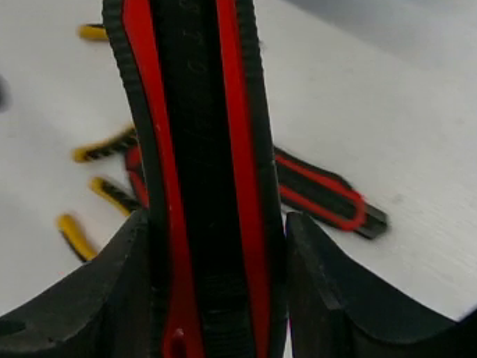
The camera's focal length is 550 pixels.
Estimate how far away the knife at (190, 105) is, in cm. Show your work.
Real span ≈ 3.0 cm
Endpoints: (133, 113), (265, 95)
Span in pixels = sqrt((265 - 133)^2 + (113 - 95)^2) = 133 px
Distance from the camera = focal length * real span / span in pixels = 550 * 3.0 / 133 = 12.4 cm
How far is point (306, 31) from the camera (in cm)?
39.2
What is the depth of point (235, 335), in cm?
13.0
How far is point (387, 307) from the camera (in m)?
0.082
